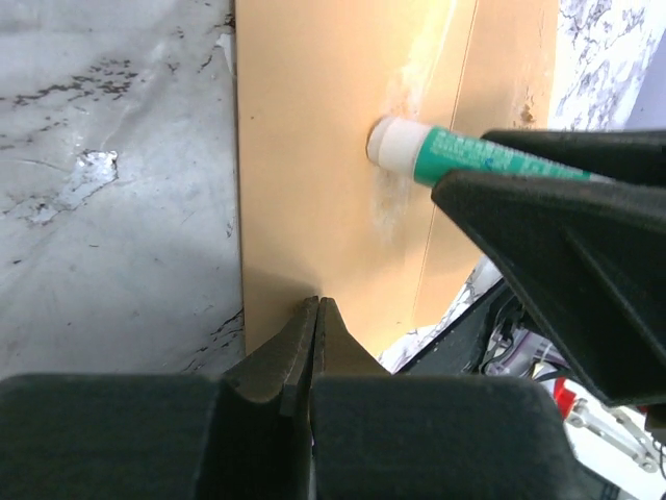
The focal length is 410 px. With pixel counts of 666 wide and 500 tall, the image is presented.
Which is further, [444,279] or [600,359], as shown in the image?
[444,279]

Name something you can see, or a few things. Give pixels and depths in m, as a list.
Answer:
- envelope (313, 156): 0.122 m

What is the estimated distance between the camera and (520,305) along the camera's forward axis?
0.409 m

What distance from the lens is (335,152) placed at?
128 millimetres

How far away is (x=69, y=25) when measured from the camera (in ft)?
0.223

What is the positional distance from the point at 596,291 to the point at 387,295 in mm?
95

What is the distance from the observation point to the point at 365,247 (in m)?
0.162

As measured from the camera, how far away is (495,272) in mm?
332

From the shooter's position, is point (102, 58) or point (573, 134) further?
point (573, 134)

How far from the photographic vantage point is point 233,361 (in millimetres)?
133

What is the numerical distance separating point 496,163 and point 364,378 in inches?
4.05

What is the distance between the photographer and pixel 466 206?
0.121 m

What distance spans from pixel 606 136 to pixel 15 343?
15.6cm

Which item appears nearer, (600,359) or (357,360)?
(357,360)

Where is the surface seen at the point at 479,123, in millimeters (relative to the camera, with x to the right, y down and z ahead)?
(68, -63, 194)

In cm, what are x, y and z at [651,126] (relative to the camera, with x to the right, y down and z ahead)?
(43.3, -17.6, 55.4)

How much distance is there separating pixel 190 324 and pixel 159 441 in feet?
0.287

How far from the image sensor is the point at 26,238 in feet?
0.247
